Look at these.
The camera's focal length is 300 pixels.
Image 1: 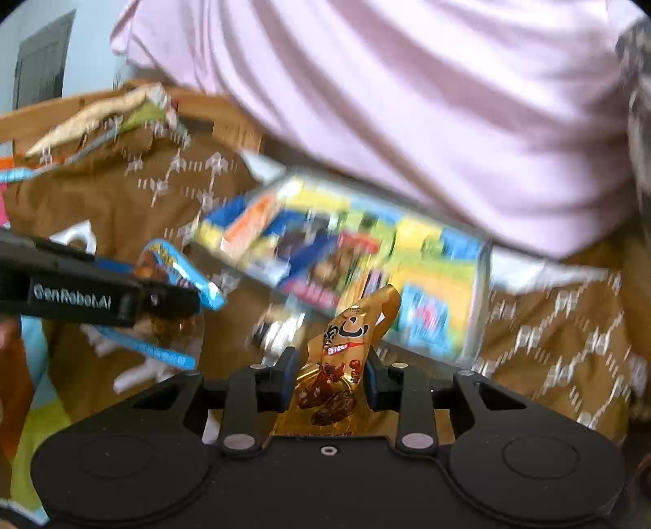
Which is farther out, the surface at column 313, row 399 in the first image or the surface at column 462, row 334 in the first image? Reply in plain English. When the surface at column 313, row 399 in the first image and the surface at column 462, row 334 in the first image are compared by camera distance, the farther is the surface at column 462, row 334 in the first image.
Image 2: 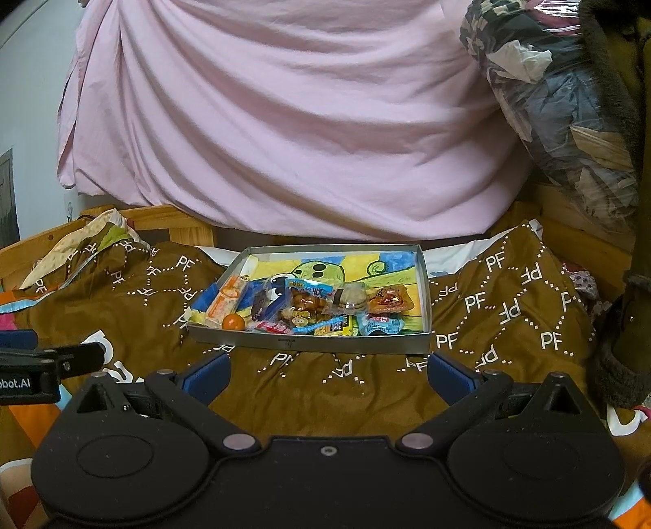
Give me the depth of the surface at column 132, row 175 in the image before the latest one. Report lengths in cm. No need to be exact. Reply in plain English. The z-distance from the camera to the surface at column 132, row 175 in the image before the latest one is 37 cm.
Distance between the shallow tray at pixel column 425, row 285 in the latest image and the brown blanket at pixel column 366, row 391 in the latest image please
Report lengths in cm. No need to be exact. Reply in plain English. The shallow tray at pixel column 425, row 285 in the latest image and the brown blanket at pixel column 366, row 391 in the latest image sit about 20 cm from each other.
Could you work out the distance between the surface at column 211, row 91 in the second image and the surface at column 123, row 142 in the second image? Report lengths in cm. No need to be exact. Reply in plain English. A straight line from the surface at column 211, row 91 in the second image to the surface at column 123, row 142 in the second image would be 27 cm long.
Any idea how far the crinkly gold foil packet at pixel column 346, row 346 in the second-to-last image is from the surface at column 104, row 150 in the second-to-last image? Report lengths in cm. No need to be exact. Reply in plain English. From the crinkly gold foil packet at pixel column 346, row 346 in the second-to-last image to the surface at column 104, row 150 in the second-to-last image it is 48 cm.
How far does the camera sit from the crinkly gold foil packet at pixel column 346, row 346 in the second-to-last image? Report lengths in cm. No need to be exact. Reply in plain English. The crinkly gold foil packet at pixel column 346, row 346 in the second-to-last image appears at a camera distance of 13 cm.
